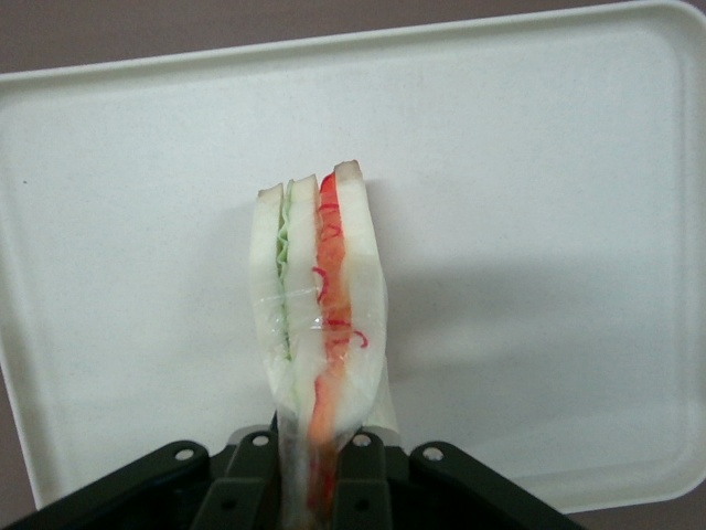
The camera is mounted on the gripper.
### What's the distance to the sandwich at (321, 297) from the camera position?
13.7 cm

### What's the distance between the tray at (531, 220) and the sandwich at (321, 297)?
14.4 cm

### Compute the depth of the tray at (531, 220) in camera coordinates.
22.9 cm

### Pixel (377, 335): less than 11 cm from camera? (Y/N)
N

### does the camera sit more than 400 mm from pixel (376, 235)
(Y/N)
N

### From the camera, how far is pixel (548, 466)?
24.9 cm

